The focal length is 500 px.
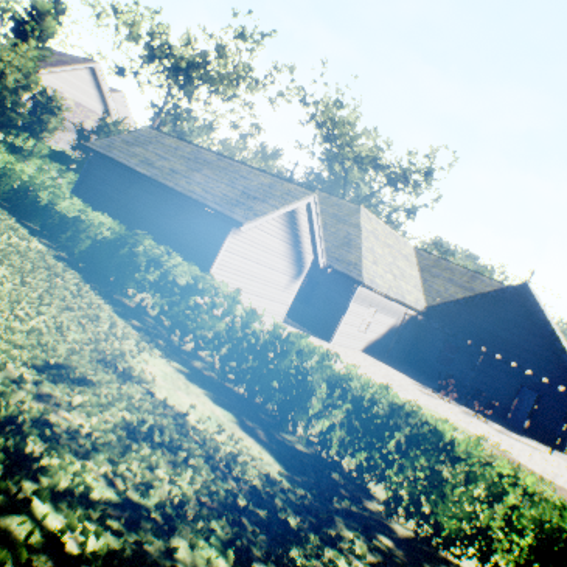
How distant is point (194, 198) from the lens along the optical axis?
1800 cm

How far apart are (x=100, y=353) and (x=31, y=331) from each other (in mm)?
1184

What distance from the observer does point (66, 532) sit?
13.7 ft

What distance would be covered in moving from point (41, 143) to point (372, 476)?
45.7 meters

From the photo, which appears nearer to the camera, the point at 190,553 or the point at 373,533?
the point at 190,553

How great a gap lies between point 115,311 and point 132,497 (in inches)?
305

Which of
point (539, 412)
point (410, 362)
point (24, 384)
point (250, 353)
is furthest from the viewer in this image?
point (410, 362)

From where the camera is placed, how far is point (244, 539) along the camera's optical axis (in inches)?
232

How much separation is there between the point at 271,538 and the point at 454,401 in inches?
892

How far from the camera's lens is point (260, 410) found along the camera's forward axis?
11205mm

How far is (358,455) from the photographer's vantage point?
1055 centimetres

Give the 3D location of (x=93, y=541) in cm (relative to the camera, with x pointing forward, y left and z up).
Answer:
(442, 153, -204)

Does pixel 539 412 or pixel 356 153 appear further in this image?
pixel 356 153

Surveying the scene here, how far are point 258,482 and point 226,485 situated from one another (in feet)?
3.20

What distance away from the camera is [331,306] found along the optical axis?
84.2 ft

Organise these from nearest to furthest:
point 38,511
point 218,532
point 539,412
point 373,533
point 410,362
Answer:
point 38,511 → point 218,532 → point 373,533 → point 539,412 → point 410,362

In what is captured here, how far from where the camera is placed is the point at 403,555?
8.21m

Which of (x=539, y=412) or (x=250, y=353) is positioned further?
(x=539, y=412)

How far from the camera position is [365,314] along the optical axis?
26841mm

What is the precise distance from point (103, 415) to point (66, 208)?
39.2ft

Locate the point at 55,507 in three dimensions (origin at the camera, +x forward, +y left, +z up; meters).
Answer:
(4.44, 1.86, -1.78)

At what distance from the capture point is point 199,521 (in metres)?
5.57

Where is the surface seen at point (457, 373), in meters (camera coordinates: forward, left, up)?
(31.35, -10.77, -5.34)
